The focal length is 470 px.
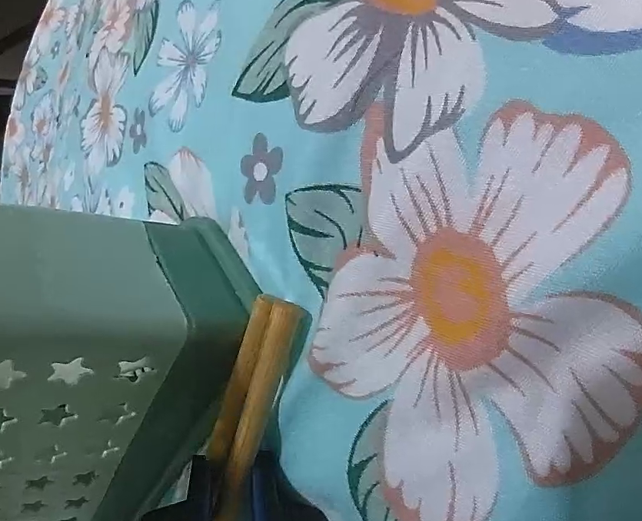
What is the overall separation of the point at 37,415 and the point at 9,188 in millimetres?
427

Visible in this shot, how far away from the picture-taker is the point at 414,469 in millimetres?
74

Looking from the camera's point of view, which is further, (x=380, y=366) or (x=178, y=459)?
(x=178, y=459)

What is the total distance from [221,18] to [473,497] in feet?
0.46

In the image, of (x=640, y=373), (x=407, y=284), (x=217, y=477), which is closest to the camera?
(x=640, y=373)

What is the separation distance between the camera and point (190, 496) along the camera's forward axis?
90mm

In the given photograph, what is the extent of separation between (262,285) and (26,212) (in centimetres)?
6.3

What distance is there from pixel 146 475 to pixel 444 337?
112mm

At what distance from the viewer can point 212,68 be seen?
0.13 m

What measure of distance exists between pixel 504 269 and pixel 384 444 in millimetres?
37

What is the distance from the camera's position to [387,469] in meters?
0.08

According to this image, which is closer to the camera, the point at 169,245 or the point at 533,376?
the point at 533,376

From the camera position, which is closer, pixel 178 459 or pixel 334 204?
pixel 334 204

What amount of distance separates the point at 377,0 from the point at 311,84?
2.5 centimetres

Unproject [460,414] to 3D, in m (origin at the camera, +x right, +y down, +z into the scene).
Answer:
(0.023, 0.023, 0.070)

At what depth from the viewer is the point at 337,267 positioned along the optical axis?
0.306 ft

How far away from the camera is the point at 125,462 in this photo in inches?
4.91

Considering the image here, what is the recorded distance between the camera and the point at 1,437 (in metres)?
0.09

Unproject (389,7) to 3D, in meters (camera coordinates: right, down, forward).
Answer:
(0.015, -0.051, 0.086)

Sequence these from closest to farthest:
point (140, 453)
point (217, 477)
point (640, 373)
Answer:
point (640, 373) → point (217, 477) → point (140, 453)

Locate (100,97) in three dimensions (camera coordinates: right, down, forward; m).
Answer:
(-0.103, -0.085, 0.208)

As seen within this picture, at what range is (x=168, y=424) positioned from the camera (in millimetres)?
120

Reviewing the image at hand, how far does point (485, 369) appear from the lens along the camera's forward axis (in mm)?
68
